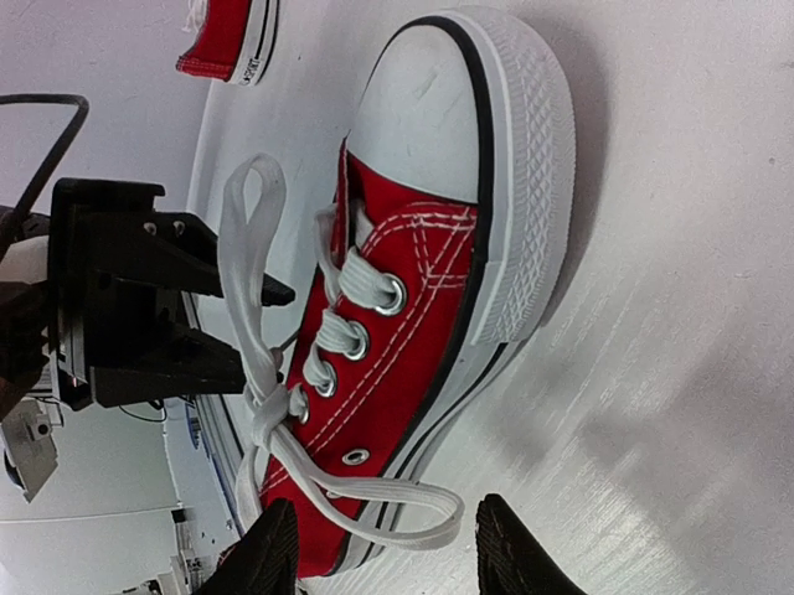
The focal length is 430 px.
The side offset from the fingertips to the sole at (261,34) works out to eleven centimetres to the left.
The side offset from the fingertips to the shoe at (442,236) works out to one centimetre to the right.
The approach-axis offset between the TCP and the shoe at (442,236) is three centimetres.
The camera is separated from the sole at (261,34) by thirty centimetres.
